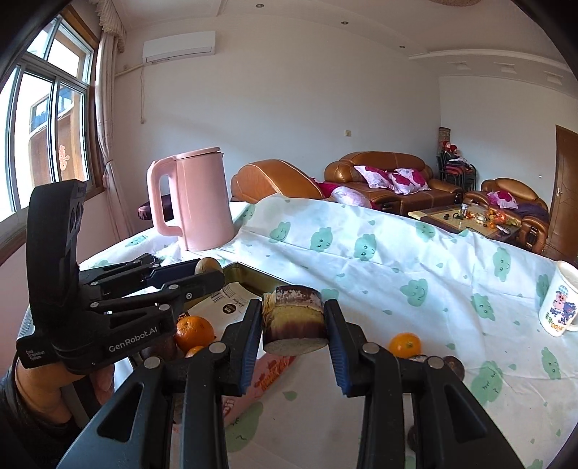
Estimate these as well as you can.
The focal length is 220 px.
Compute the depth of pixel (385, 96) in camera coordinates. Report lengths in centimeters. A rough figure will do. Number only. 263
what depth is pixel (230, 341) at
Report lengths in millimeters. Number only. 83
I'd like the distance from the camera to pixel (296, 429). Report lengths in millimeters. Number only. 143
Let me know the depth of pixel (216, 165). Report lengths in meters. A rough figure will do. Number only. 0.43
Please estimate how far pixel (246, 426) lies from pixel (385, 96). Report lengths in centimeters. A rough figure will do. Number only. 385
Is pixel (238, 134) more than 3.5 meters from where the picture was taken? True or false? false
